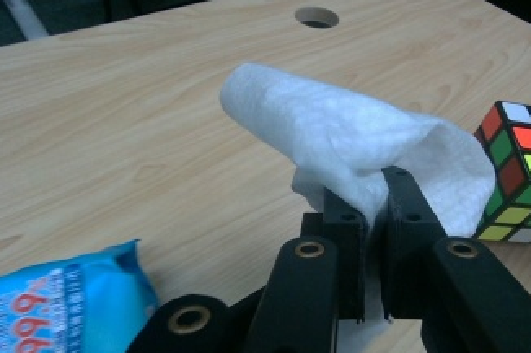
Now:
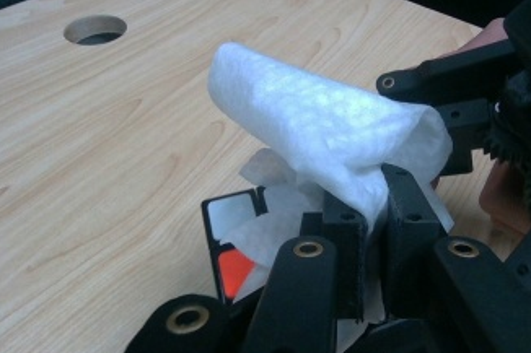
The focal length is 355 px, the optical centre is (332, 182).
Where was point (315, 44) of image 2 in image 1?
[487, 62]
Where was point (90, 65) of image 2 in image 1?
[316, 42]
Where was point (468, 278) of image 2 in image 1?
on the gripper
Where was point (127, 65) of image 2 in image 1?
[343, 48]
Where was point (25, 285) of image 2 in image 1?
[293, 180]
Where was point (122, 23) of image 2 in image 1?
[335, 16]
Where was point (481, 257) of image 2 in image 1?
on the gripper
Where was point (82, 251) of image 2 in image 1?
hidden
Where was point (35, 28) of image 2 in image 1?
[275, 8]
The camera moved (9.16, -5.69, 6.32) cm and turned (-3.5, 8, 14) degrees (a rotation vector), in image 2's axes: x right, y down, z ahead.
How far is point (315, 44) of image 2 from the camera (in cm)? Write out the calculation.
Match in image 1: (487, 62)
Lens distortion: small
With the camera's turn undone = (487, 62) rotated by (3.5, -8, -14) degrees = (400, 16)
Shift in x = 400 - 315 = 85 px
Pixels from centre = 400 - 332 = 68 px
Depth = (focal length * move right - pixels from centre * move ahead) / shift = (355 * 9.16 - 68 * 6.32) / 85 = (3251.8 - 429.76) / 85 = 2822.04 / 85 = 33.2 cm
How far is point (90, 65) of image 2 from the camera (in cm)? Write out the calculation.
Match in image 1: (316, 42)
Lens distortion: small
With the camera's turn undone = (316, 42) rotated by (3.5, -8, -14) degrees = (227, 28)
Shift in x = 227 - 90 = 137 px
Pixels from centre = 227 - 332 = -105 px
Depth = (focal length * move right - pixels from centre * move ahead) / shift = (355 * 9.16 - (-105) * 6.32) / 137 = (3251.8 - (-663.6)) / 137 = 3915.4 / 137 = 28.6 cm
